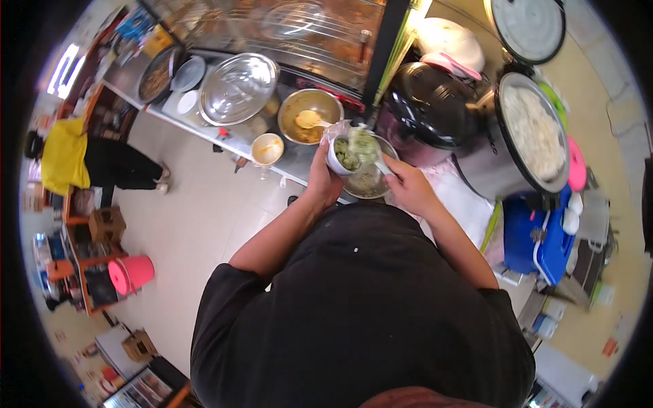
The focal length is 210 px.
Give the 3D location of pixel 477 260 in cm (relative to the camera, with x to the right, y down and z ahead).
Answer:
(27.3, 11.3, 34.6)

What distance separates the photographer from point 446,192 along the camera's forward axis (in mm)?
632

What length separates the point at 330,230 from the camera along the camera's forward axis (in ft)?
1.206

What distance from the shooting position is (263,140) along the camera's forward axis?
599mm

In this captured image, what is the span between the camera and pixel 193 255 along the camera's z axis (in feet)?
5.079

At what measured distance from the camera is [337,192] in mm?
447

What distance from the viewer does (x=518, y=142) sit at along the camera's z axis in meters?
0.423

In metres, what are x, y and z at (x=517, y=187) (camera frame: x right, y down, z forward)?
(0.661, -0.065, 0.581)

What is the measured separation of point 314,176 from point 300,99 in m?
0.344

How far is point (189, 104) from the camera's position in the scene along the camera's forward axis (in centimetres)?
49.5

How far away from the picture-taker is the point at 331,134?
16.76 inches

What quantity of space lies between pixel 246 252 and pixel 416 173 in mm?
367

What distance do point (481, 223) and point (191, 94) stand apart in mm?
1116

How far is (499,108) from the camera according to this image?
372 mm

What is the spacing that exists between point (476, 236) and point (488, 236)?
3.06 inches

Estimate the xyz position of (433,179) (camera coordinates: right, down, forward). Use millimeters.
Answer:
(303, -83, 647)

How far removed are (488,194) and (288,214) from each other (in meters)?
0.694
